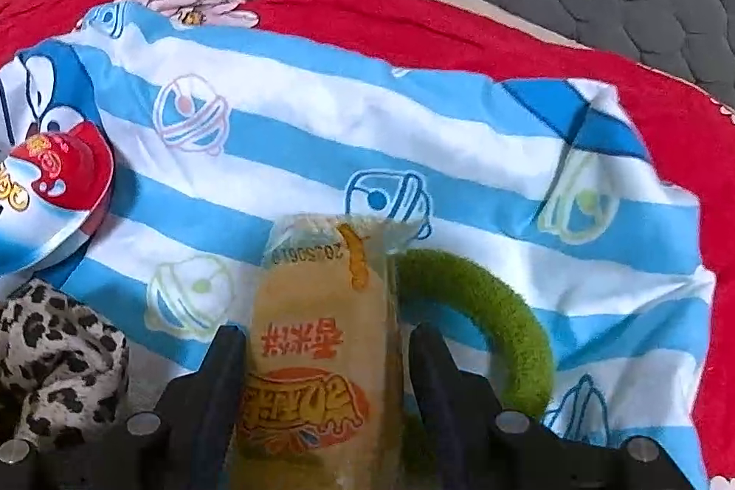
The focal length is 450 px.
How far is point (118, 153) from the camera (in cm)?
18.8
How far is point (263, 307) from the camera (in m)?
0.113
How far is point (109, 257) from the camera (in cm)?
17.0
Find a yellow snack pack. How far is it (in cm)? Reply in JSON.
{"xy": [317, 448], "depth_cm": 9.0}
